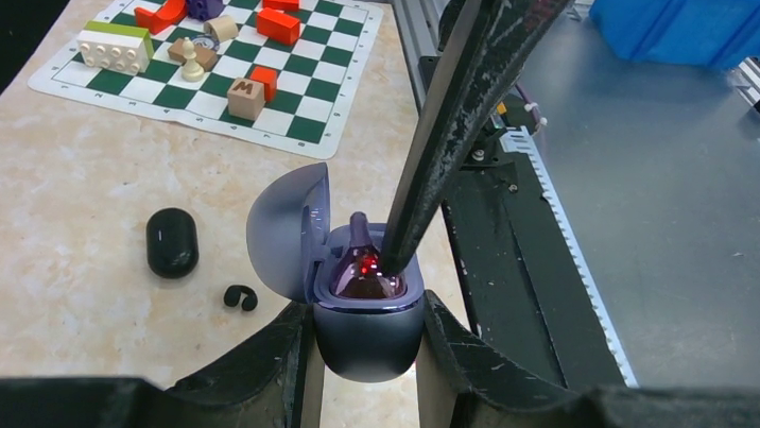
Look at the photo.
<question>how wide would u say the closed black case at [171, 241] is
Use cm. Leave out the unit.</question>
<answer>3.9</answer>
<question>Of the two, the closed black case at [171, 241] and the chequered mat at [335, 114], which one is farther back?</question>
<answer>chequered mat</answer>
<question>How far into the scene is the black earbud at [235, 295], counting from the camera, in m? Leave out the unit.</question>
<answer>0.370</answer>
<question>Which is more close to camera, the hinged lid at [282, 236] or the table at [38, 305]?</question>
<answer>hinged lid</answer>
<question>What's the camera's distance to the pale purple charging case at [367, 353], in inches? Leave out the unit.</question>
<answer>4.1</answer>
